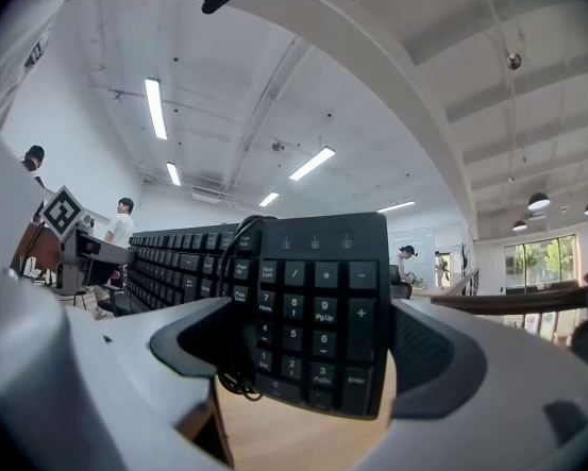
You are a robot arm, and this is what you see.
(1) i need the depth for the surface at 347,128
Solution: Around 2509mm
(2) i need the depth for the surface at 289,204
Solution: Around 6194mm
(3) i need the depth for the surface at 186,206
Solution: Around 4598mm
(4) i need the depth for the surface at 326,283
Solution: Around 99mm
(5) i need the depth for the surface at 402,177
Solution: Around 3786mm
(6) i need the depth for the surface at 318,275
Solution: Around 101mm
